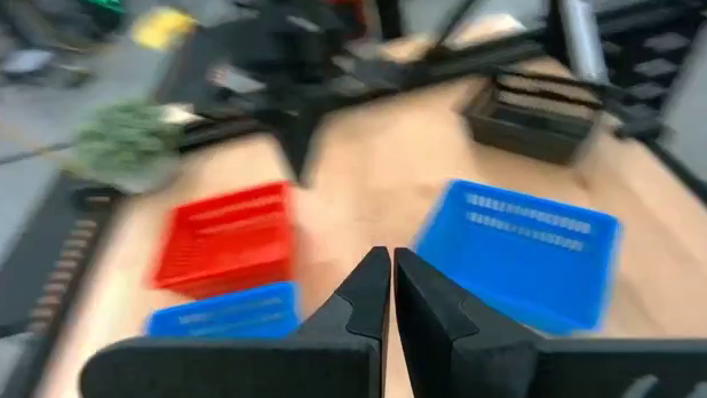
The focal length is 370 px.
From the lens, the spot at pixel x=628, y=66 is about 0.60 metres away.
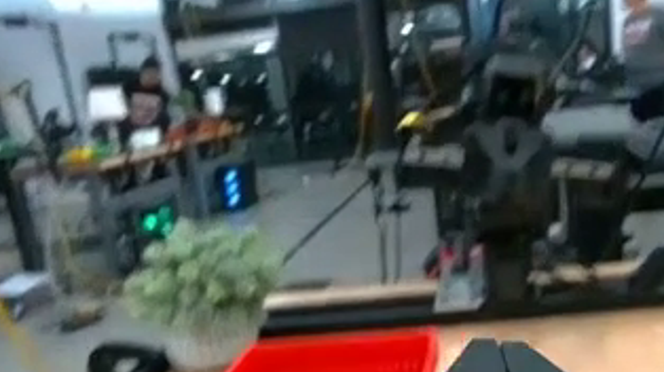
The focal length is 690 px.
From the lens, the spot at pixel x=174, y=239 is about 0.71 metres away.
